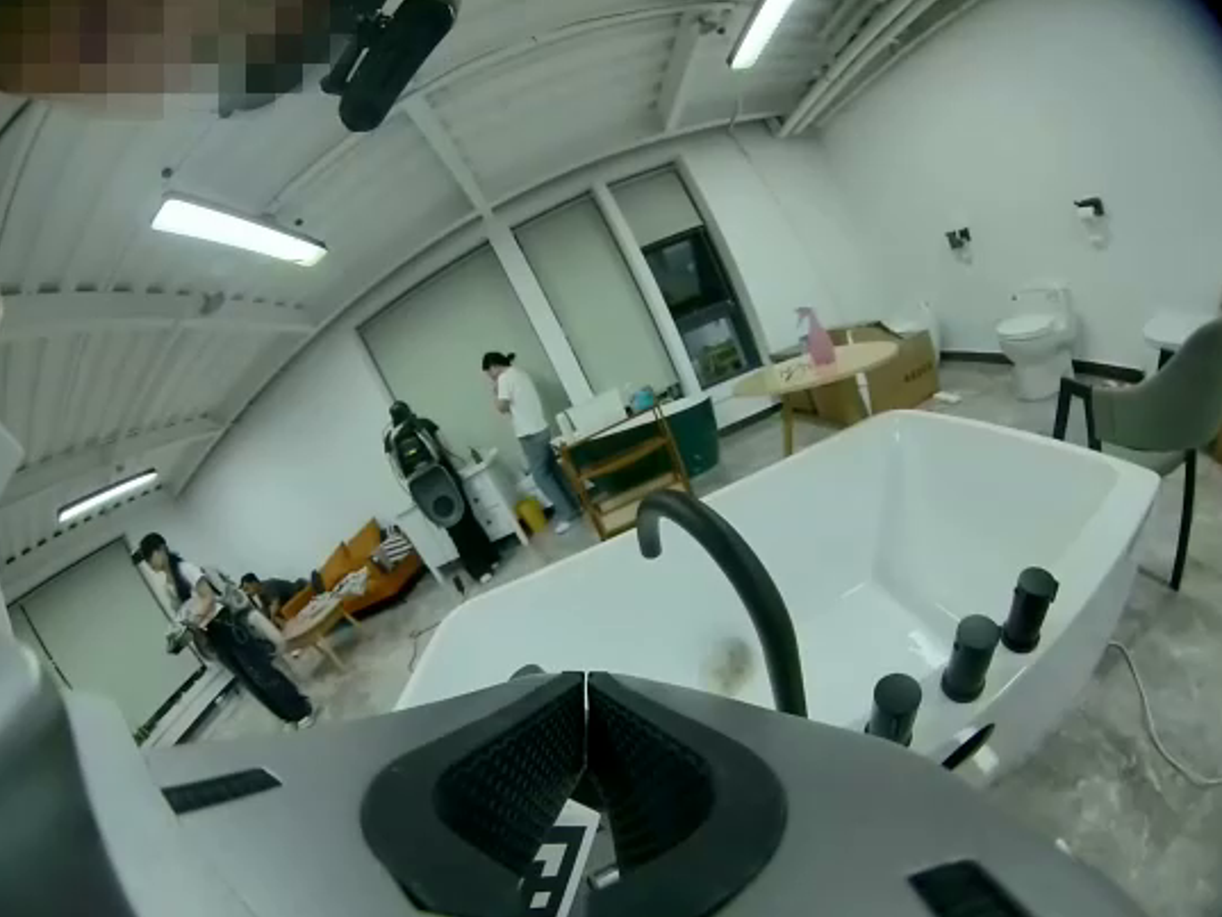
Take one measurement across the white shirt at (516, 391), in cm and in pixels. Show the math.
True span: about 52.4 cm
Opposite edges: (505, 368), (537, 431)
Span in the image = sqrt((537 - 505)^2 + (431 - 368)^2) = 71 px
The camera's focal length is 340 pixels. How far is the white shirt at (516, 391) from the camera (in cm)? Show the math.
Depth = focal length * true span / span in the image = 340 * 52.4 / 71 = 250.9 cm
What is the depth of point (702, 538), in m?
0.222
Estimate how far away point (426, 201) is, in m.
1.937
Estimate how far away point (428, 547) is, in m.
2.752
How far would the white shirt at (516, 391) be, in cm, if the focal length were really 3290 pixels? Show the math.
Depth = focal length * true span / span in the image = 3290 * 52.4 / 71 = 2428.1 cm
